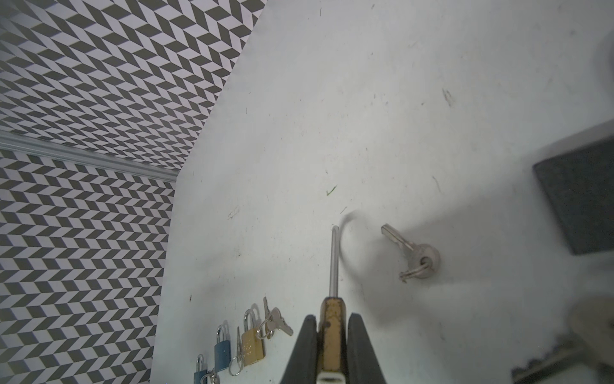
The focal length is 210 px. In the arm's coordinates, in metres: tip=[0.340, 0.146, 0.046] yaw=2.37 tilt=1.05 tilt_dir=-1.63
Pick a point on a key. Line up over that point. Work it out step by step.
Key: at (278, 320)
Spot straight below the gripper: (373, 315)
Offset right in the image ≈ -0.095 m
Offset up in the image ≈ -0.018 m
Image right, in the arm's axes = (cos(yaw), sin(yaw)) = (cos(2.37), sin(2.37)) = (-0.717, 0.697)
Image up, in the arm's axes = (-sin(yaw), cos(yaw)) = (-0.697, -0.717)
Move = offset right × image right + offset up × image up = -0.095 × (-0.717, 0.697) + (-0.018) × (-0.697, -0.717) = (0.081, -0.053) m
Target = tip + move = (0.340, 0.146) + (0.081, -0.053) = (0.421, 0.093) m
Distance to move = √(0.081² + (-0.053)²) = 0.097 m
Lined up before the move (within 0.02 m)? 0.097 ≥ 0.02, so no
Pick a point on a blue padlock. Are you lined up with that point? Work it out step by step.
Blue padlock: at (222, 347)
Spot straight below the gripper: (373, 315)
Offset right in the image ≈ -0.199 m
Offset up in the image ≈ -0.059 m
Image right, in the arm's axes = (cos(yaw), sin(yaw)) = (cos(2.37), sin(2.37)) = (-0.717, 0.697)
Image up, in the arm's axes = (-sin(yaw), cos(yaw)) = (-0.697, -0.717)
Move = offset right × image right + offset up × image up = -0.199 × (-0.717, 0.697) + (-0.059) × (-0.697, -0.717) = (0.184, -0.096) m
Target = tip + move = (0.340, 0.146) + (0.184, -0.096) = (0.524, 0.050) m
Distance to move = √(0.184² + (-0.096)²) = 0.208 m
Lined up (within 0.02 m)? 0.208 ≥ 0.02, so no
